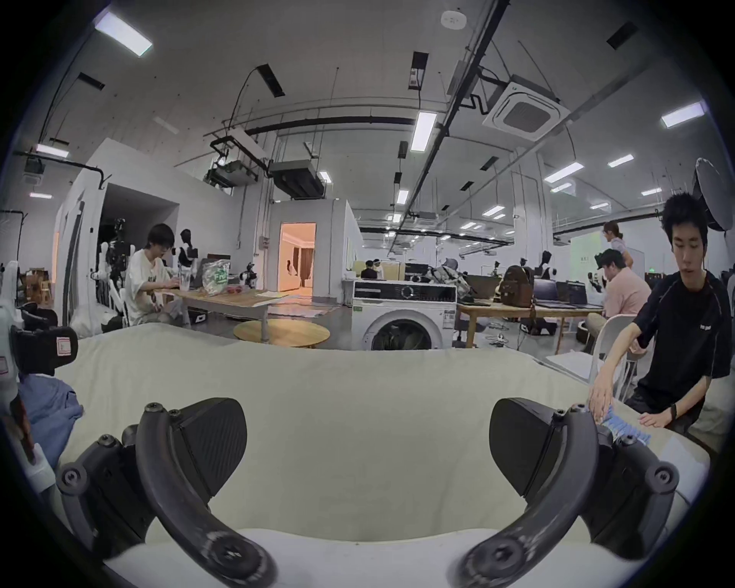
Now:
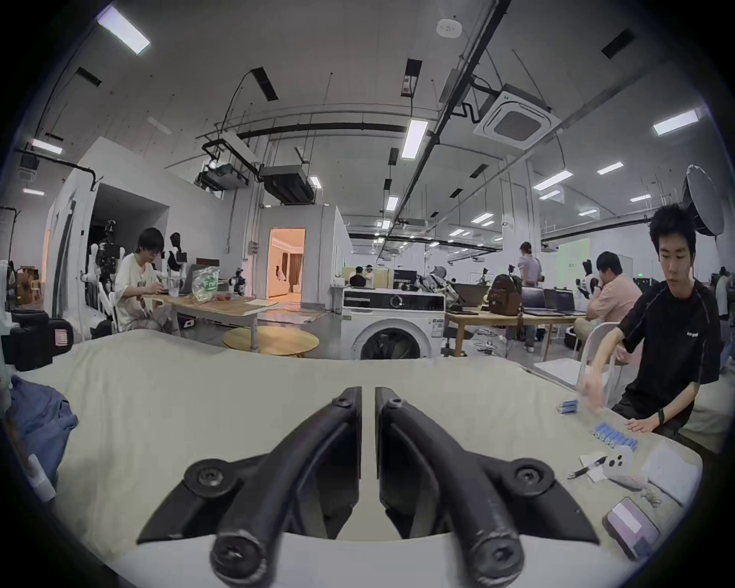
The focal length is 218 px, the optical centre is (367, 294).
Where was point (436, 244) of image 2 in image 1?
[448, 237]
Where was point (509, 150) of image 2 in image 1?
[519, 141]
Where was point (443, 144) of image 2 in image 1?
[452, 136]
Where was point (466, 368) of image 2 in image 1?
[479, 360]
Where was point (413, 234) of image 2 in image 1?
[424, 227]
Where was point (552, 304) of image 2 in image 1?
[565, 296]
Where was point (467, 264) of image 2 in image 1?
[478, 258]
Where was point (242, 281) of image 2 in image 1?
[254, 276]
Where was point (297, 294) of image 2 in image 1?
[308, 289]
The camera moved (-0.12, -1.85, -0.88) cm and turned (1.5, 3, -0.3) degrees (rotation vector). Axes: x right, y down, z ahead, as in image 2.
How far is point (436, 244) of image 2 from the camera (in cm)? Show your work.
Match in image 1: (448, 237)
Lens distortion: small
Without the rotation = (448, 237) rotated by (-1.5, -3, 0.3) degrees = (435, 244)
Shift in x = 435 - 436 = -1 px, too small to triangulate
Depth by eye ≈ 753.4 cm
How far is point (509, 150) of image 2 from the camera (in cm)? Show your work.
Match in image 1: (519, 141)
Lens distortion: too large to triangulate
Depth by eye ≈ 459.0 cm
